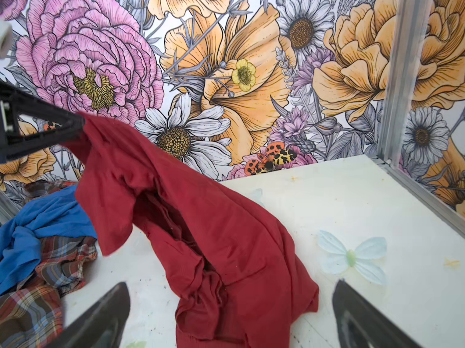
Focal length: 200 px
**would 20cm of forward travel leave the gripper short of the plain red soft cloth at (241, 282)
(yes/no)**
no

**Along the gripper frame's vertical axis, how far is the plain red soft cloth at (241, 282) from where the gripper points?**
16.1cm down

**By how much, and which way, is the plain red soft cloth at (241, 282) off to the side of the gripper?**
1.7cm right

